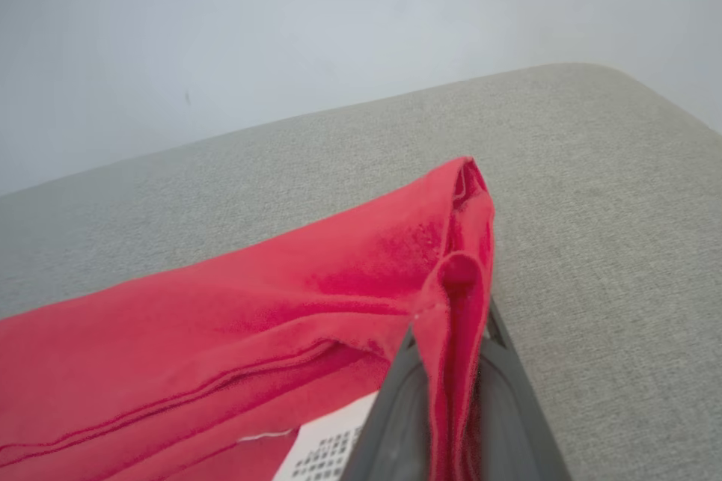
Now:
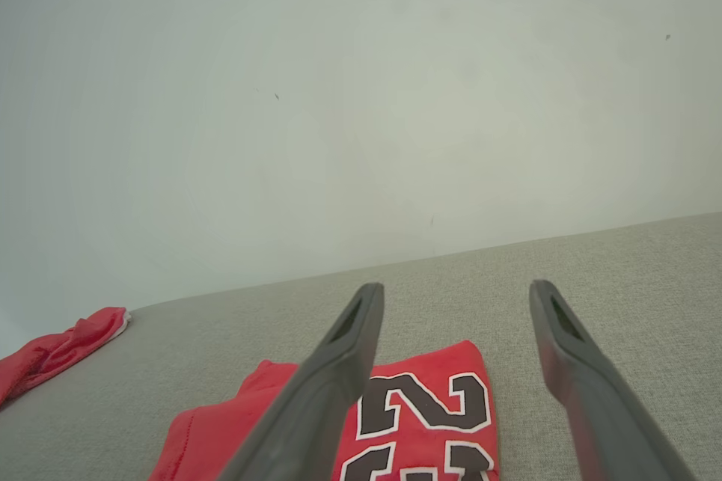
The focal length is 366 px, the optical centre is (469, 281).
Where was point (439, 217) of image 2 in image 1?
[192, 91]
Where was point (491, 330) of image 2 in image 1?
[174, 245]
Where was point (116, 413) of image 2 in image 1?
out of view
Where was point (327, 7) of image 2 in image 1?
out of view
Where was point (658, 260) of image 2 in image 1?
[415, 132]
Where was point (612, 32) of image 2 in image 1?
out of view
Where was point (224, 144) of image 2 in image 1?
out of view
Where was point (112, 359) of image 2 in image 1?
out of view
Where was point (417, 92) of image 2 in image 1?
out of view
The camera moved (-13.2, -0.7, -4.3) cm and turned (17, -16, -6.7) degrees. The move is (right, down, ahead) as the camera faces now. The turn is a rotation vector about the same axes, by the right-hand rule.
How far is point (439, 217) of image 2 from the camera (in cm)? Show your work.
In image 1: (192, 91)
Lens distortion: too large to triangulate
Depth ~ 62.1 cm
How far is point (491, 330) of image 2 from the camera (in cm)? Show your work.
In image 1: (174, 245)
Lens distortion: small
Corrected for the turn = (174, 245) rotated by (-17, 16, 6.7) degrees = (313, 328)
Parallax in x = 313 - 491 = -178 px
Pixels from centre = 313 - 469 = -156 px
Depth = (focal length * move right - pixels from centre * move ahead) / parallax = (366 * (-13.2) - (-156) * (-4.3)) / (-178) = (-4831.2 - 670.8) / (-178) = -5502 / (-178) = 30.9 cm
